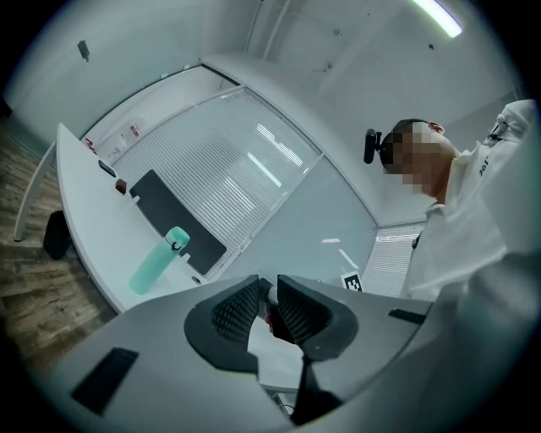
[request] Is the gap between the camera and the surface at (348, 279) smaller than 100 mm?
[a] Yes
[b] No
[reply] [b]
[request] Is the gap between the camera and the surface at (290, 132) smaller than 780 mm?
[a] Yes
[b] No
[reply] [b]
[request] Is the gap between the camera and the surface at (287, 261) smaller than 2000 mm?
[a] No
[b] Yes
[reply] [b]
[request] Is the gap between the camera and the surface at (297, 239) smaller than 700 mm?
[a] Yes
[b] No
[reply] [b]
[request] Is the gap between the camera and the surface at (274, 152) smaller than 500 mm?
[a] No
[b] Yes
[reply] [a]
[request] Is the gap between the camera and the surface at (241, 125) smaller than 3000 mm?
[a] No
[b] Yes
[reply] [b]
